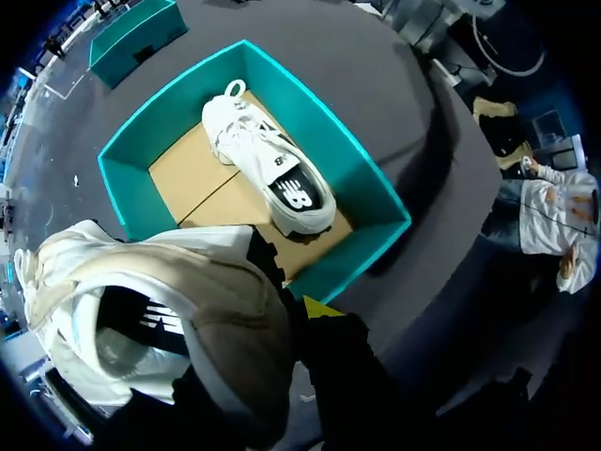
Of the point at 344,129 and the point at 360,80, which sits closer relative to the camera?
the point at 344,129

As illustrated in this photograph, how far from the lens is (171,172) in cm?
32.3

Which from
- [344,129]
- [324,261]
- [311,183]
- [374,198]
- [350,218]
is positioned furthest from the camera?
[350,218]

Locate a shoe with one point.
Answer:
(179, 310)

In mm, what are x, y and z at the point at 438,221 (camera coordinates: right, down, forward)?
(337, -8, 376)

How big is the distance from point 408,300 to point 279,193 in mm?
363

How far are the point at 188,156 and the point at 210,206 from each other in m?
0.11

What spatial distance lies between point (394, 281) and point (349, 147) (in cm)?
29.3

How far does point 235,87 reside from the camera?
30.9cm

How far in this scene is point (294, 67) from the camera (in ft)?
1.15

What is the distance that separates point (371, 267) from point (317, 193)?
18.9 centimetres

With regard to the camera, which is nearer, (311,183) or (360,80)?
(311,183)

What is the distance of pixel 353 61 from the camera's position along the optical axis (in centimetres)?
36.2

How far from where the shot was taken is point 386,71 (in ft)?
1.21

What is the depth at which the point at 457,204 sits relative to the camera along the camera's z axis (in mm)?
383

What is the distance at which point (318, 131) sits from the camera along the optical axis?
0.831 feet

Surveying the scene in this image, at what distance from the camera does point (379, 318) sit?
14.39 inches

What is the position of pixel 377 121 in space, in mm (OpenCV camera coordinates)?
(181, -224, 364)
